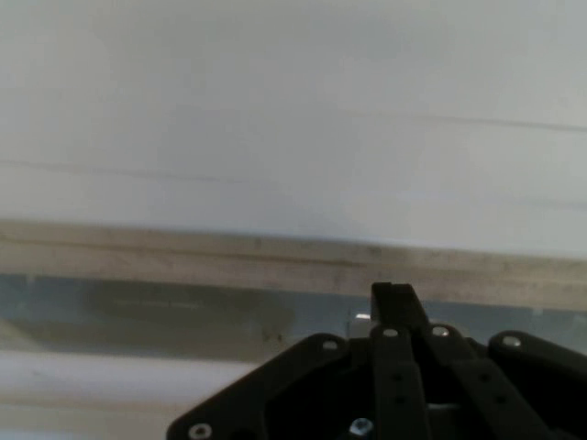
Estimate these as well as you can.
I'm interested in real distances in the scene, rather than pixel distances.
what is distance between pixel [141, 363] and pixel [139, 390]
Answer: 0.9 cm
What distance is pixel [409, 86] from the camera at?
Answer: 21.2 cm
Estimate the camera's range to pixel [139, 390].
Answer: 17.7 cm
